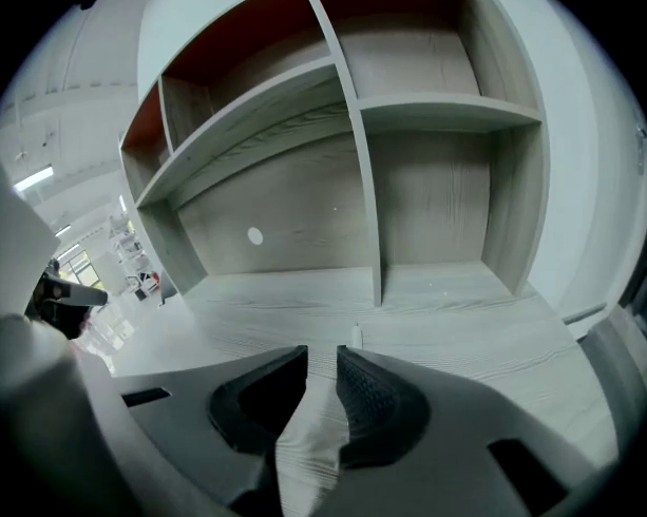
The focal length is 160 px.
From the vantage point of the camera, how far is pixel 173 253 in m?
0.418

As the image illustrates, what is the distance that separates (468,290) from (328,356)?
0.856ft

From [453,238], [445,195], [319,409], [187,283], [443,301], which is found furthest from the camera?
[187,283]

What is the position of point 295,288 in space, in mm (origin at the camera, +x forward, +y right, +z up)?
(350, -64, -68)

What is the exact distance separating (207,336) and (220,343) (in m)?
0.050

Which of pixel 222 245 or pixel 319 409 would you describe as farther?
pixel 222 245

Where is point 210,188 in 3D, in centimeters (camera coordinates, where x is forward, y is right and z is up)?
(36.2, -30.6, 19.6)

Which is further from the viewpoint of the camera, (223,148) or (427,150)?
(223,148)

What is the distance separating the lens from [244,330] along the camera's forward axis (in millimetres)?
258

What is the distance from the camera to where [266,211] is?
14.44 inches

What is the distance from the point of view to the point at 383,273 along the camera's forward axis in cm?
32.8

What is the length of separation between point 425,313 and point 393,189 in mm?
227

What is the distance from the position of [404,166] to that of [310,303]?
1.021 ft

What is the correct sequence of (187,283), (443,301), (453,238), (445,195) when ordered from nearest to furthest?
(443,301), (445,195), (453,238), (187,283)

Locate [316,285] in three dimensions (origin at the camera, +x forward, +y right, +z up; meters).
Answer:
(0.344, -0.016, -0.059)

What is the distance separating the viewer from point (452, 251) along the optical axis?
297 mm

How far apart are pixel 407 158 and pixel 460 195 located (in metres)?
0.127

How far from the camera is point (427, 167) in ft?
0.793

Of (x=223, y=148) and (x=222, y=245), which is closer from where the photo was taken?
(x=223, y=148)

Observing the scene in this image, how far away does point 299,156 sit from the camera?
0.939 ft

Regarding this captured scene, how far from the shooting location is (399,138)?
0.233m

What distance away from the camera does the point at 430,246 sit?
30.8 cm

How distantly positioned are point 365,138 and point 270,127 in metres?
0.217
